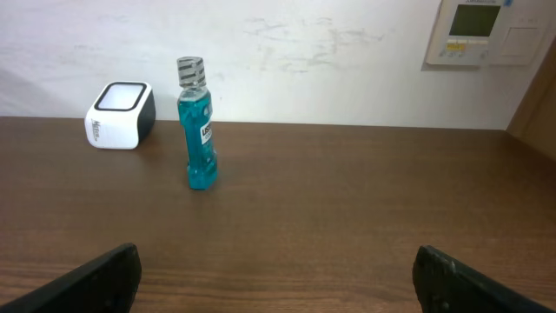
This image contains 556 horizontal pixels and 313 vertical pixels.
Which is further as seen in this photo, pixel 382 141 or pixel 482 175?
pixel 382 141

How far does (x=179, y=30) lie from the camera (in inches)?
20.97

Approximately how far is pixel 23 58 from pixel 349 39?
64.5 centimetres

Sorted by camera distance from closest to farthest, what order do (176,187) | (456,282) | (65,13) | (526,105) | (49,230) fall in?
(456,282), (49,230), (176,187), (65,13), (526,105)

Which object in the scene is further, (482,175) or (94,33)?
(94,33)

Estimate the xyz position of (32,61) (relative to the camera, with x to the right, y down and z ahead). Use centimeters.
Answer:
(-48.5, -18.8, 55.8)

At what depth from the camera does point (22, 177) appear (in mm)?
414

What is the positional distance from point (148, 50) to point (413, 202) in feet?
1.79

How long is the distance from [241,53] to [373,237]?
0.41 m

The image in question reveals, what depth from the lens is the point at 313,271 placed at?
0.29 meters

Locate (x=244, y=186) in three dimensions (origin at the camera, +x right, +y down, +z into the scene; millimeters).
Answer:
(-46, 46, 419)

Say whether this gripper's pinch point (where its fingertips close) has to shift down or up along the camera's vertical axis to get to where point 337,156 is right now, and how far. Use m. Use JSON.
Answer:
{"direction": "up", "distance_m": 0.032}

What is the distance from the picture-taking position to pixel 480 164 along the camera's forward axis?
19.95 inches

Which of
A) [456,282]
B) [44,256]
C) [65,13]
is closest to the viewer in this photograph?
[456,282]

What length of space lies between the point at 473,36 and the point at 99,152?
0.73m

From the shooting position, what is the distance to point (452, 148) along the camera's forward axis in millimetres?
562

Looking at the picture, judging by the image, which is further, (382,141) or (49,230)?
(382,141)

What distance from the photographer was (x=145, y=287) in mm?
268

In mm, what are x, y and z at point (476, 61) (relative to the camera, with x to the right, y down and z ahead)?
(409, -192, 568)

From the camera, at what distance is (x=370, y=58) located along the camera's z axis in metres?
0.56

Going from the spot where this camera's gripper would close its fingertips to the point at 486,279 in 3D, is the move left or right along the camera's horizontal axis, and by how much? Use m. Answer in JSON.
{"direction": "right", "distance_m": 0.052}

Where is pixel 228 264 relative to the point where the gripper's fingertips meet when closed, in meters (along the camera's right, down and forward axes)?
(-0.050, 0.080, 0.200)

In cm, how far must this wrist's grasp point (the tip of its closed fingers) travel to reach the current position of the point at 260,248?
23.4

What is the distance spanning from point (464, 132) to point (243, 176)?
519 mm

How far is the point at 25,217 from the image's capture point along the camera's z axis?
1.124ft

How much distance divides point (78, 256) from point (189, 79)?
23.0cm

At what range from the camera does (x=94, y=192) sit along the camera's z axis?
0.39 meters
